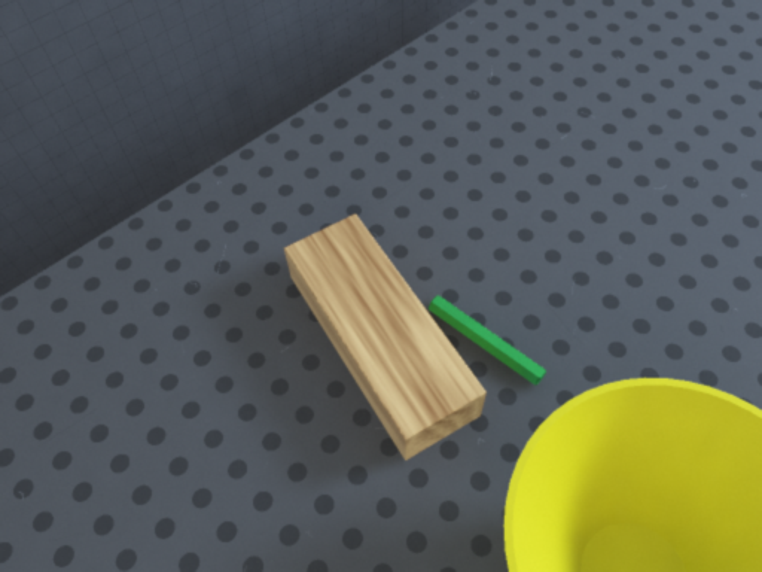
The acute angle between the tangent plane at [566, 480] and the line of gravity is 30°.
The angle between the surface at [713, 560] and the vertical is 31°.
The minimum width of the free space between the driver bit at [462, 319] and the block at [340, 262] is 0.8 cm.
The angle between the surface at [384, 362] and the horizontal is 0°.
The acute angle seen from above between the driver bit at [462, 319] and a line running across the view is 41°.
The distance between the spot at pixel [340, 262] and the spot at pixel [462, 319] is 5.8 cm.
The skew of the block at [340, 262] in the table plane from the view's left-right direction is 59°.
